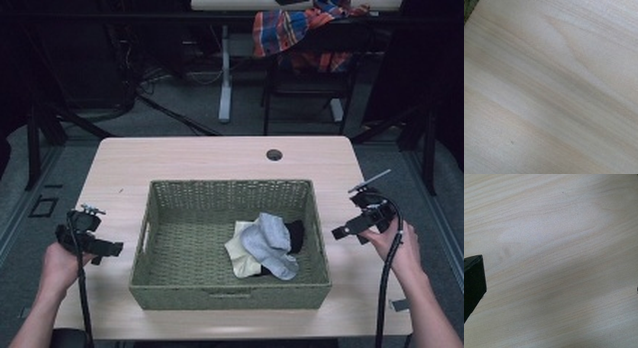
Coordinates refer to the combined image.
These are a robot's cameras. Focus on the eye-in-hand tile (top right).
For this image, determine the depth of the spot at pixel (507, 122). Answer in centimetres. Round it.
17 centimetres
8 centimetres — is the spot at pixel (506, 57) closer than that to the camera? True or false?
false
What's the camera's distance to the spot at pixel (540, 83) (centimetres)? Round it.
17 centimetres
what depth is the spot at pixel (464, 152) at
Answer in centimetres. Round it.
17 centimetres
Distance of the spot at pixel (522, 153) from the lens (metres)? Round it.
0.17 metres
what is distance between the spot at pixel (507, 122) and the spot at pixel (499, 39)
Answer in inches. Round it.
2 inches
